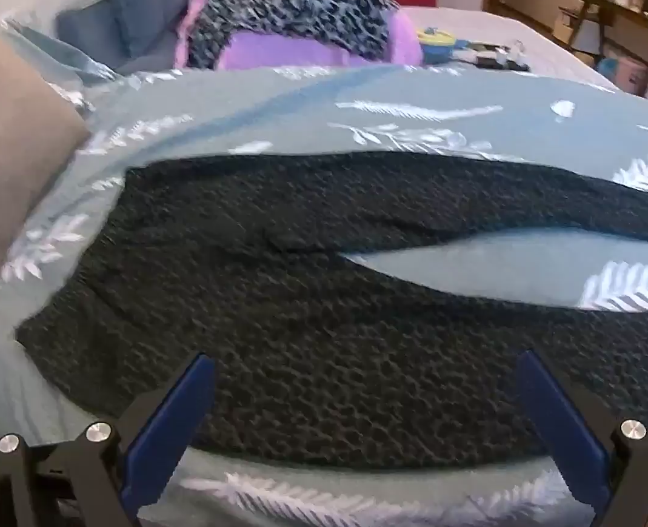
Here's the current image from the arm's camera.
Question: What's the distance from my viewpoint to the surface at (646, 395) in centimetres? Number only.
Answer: 22.2

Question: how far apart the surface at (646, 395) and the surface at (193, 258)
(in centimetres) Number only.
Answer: 46.5

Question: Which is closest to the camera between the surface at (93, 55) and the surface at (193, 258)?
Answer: surface at (193, 258)

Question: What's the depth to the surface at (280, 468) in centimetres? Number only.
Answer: 23.7

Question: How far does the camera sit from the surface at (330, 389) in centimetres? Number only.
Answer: 28.2

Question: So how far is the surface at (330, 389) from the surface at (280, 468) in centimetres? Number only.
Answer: 7.6

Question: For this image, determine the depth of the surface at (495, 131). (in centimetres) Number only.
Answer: 56.4

